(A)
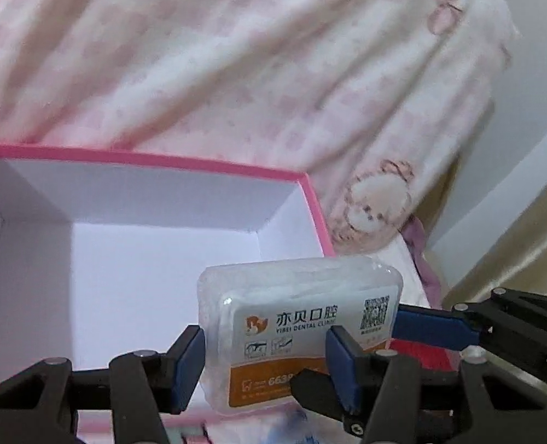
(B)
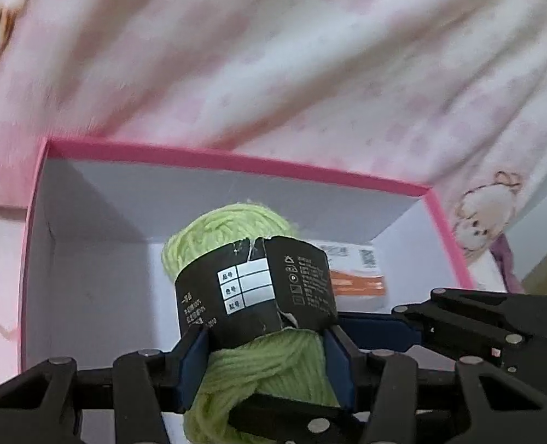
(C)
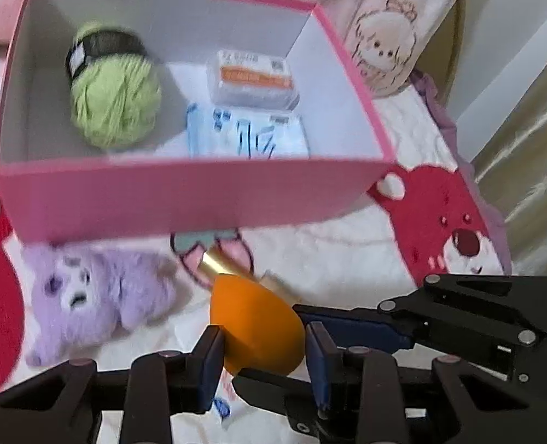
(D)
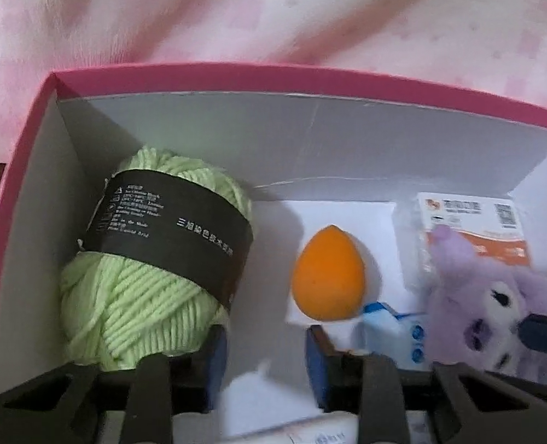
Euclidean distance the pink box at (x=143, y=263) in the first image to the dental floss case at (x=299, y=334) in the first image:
26.2cm
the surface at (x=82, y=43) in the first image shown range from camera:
25.8cm
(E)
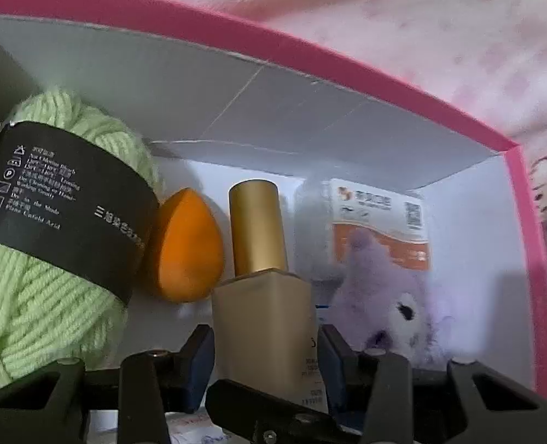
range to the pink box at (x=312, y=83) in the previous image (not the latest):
16.7cm
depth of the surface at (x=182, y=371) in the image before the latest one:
10.4cm
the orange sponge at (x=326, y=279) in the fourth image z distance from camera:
19.5cm
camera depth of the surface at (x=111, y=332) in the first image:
32.5cm
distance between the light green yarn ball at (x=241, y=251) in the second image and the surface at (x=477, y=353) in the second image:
10.5cm
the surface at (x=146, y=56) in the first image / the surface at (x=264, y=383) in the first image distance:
25.6cm
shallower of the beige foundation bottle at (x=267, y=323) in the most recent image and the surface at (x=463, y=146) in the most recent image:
the beige foundation bottle at (x=267, y=323) in the most recent image
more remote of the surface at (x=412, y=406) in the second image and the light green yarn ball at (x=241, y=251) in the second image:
the light green yarn ball at (x=241, y=251) in the second image
